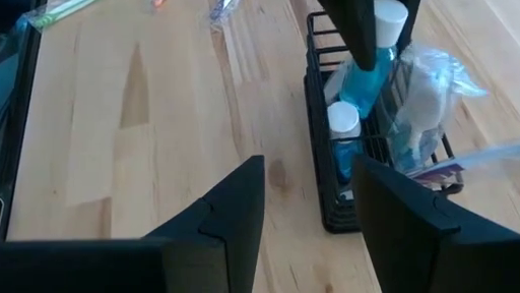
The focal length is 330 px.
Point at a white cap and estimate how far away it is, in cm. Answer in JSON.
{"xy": [391, 11], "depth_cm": 18.7}
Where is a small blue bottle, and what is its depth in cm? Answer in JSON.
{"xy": [364, 82], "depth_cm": 21.5}
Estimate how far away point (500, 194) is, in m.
0.279
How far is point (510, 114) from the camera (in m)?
0.313
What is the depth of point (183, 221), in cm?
6.3
